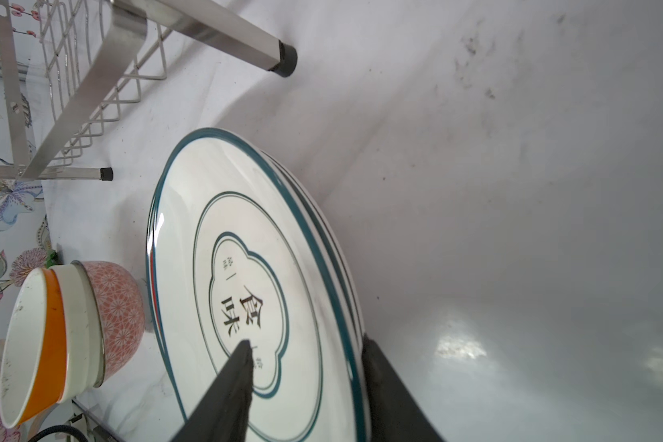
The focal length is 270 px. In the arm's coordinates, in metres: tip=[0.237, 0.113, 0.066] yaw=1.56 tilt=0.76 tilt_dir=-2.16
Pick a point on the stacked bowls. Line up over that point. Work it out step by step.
Stacked bowls: at (66, 339)
Spot straight below the gripper: (323, 336)
Offset right in the picture ≈ -0.221 m
Offset up in the picture ≈ -0.062 m
Picture right, in the arm's axes = (cos(yaw), sin(yaw)) = (cos(1.56), sin(1.56)) = (0.011, 1.000)
Picture up, in the arm's axes = (-sin(yaw), cos(yaw)) = (-1.000, 0.011)
Move = offset right × picture right + offset up × picture up = -0.221 × (0.011, 1.000) + (-0.062) × (-1.000, 0.011) = (0.060, -0.222) m
New position = tip + move = (0.237, 0.113) + (0.060, -0.222) = (0.297, -0.109) m
Distance to move = √(0.060² + (-0.222)²) = 0.230 m
Lined up already (within 0.02 m)? 0.230 ≥ 0.02, so no
